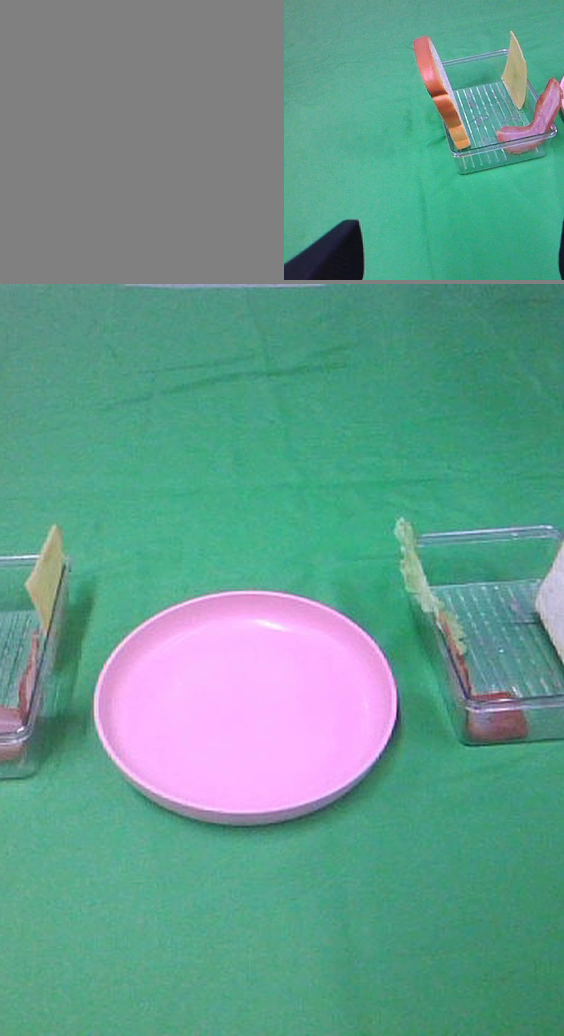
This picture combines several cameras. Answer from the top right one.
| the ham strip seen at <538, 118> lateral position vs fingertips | 4.2 inches right. |
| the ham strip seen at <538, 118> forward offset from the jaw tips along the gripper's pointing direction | 13.1 inches. |
